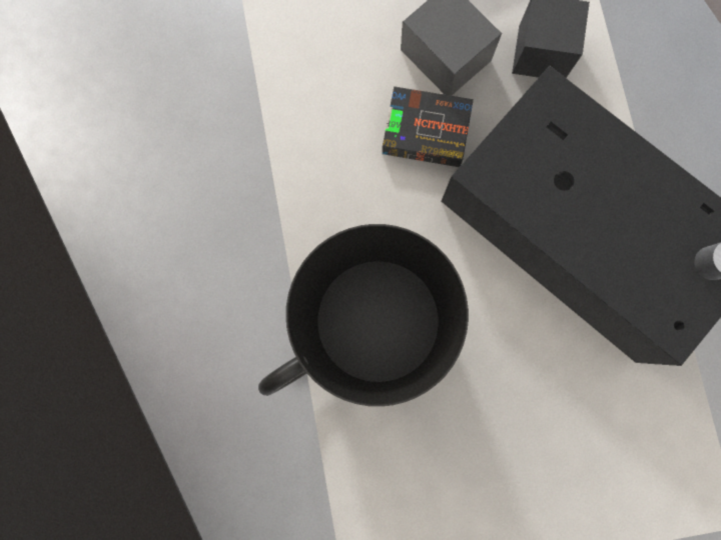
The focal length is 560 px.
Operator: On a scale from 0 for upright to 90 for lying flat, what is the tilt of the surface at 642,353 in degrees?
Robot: 0
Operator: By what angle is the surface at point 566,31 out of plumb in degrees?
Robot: 90
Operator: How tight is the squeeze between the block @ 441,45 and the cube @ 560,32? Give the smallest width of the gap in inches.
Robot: 0.6
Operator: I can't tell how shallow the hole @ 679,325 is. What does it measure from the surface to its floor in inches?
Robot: 0.3
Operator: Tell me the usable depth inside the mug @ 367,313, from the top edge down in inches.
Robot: 3.7
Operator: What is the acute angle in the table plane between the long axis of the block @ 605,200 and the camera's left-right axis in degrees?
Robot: 41
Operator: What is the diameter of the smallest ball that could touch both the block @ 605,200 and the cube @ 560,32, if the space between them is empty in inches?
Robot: 0.9
